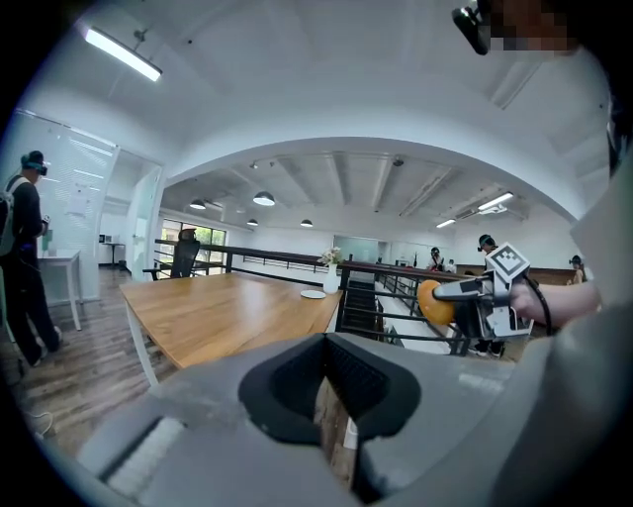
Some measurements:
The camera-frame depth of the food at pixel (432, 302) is 22.0 cm.
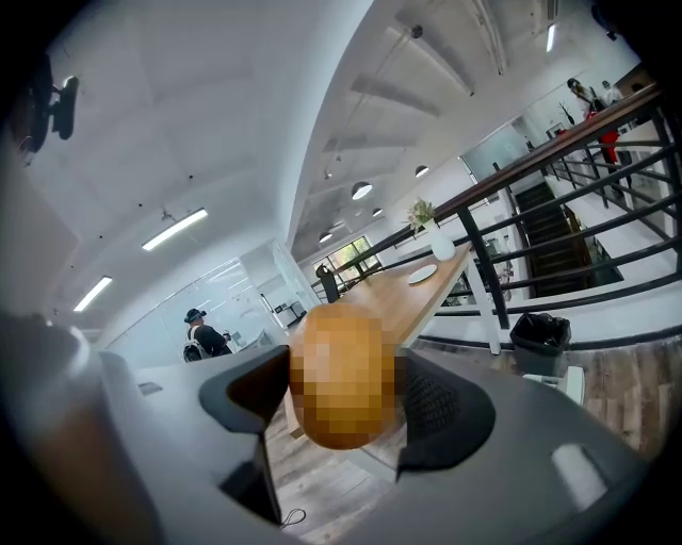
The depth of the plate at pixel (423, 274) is 70.9 cm.
